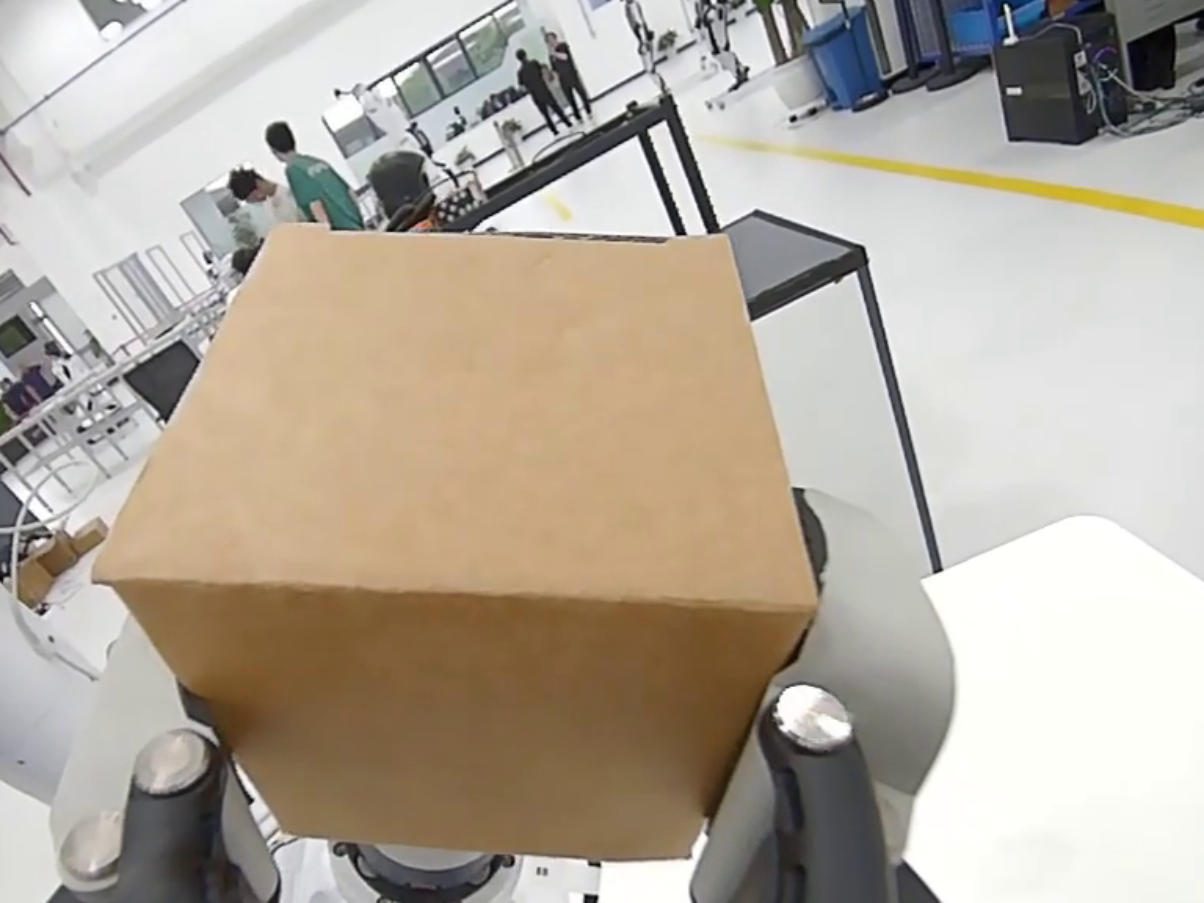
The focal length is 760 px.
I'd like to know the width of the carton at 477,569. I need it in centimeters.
7.7 cm
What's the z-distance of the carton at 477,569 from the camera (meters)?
0.081 m
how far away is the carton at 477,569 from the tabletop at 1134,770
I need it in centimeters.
63.7 cm
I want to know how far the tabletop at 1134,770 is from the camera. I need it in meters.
0.522 m
